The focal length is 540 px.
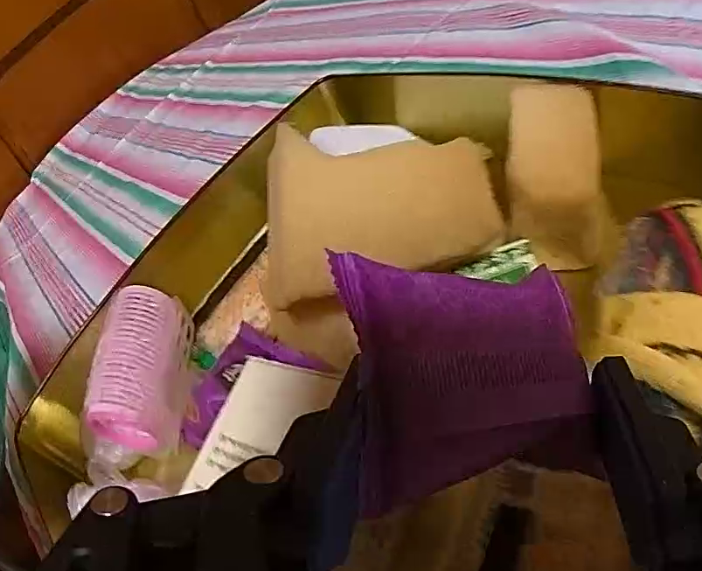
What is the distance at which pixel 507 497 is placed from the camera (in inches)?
5.56

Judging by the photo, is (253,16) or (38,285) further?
(253,16)

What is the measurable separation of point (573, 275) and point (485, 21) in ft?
0.874

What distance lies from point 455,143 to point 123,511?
143mm

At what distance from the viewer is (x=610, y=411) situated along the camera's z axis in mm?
92

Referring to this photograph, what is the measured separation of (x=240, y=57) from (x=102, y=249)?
0.928ft

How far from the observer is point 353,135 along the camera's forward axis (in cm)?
27.8

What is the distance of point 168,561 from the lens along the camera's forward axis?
76 millimetres

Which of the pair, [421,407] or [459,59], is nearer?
[421,407]

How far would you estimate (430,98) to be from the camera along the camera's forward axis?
0.267 metres

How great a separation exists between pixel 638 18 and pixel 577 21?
43 mm

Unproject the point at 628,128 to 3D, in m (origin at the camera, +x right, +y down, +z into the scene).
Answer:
(0.114, -0.065, 0.196)

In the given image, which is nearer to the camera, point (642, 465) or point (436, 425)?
point (642, 465)

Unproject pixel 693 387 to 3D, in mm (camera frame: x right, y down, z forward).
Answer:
(86, 29, 117)

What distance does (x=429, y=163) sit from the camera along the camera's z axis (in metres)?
0.164

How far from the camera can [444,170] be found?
164 mm

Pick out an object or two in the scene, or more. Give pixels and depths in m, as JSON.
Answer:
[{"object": "purple ribbed hair roller", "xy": [471, 357], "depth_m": 0.100}, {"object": "pink ribbed hair roller", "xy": [130, 366], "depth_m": 0.205}]

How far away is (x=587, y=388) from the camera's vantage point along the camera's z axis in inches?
3.94
